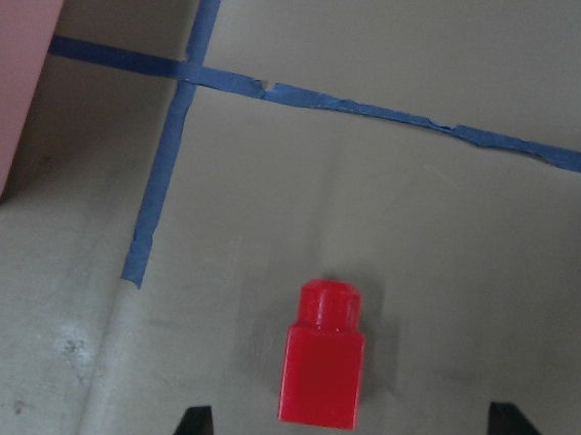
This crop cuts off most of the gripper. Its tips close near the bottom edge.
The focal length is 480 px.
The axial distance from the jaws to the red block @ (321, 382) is 0.03 m.
